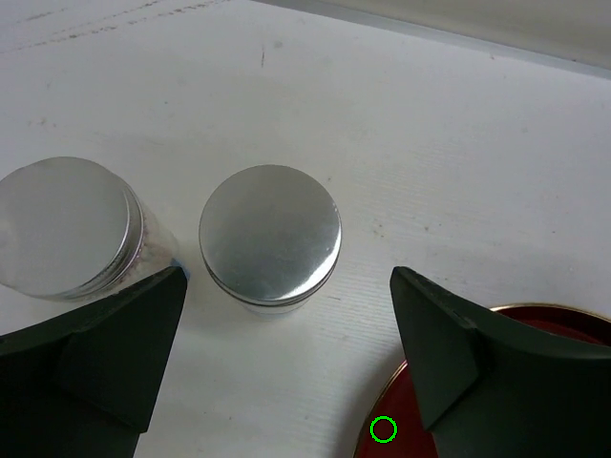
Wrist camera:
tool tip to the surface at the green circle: 18.1cm
